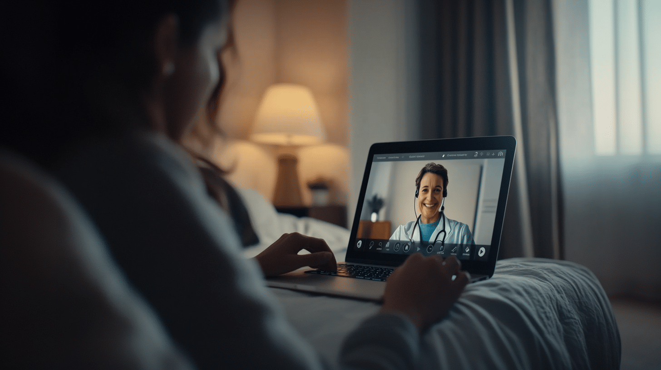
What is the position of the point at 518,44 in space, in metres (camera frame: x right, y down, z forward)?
(1.13, -0.85, 2.51)

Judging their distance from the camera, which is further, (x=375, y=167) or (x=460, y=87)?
(x=460, y=87)

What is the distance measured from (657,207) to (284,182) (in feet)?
7.13

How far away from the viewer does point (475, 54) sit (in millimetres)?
2596

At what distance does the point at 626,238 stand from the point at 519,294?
6.77 ft

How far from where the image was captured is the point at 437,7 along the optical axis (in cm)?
282

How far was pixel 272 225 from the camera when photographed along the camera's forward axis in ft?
5.82

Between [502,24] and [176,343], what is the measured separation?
107 inches

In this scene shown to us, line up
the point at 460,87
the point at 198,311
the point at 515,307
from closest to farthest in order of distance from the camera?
the point at 198,311 → the point at 515,307 → the point at 460,87

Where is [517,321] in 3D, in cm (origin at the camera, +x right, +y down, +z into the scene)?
(24, 17, 53)

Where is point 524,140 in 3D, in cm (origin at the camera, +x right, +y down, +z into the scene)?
(116, -26, 249)

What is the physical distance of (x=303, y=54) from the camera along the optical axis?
3375 millimetres

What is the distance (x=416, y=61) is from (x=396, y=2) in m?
0.44

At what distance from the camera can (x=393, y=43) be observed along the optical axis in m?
2.93

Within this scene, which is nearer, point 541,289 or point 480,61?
point 541,289

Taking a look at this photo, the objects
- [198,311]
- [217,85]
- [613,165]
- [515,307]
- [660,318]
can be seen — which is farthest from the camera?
[613,165]

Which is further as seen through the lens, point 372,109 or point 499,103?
point 372,109

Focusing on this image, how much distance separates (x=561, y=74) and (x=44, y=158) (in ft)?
8.56

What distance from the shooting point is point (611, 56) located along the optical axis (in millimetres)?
2207

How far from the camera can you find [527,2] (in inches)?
95.8

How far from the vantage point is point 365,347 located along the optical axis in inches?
14.3

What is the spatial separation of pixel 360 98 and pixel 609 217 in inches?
67.9

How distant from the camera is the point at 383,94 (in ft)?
9.81
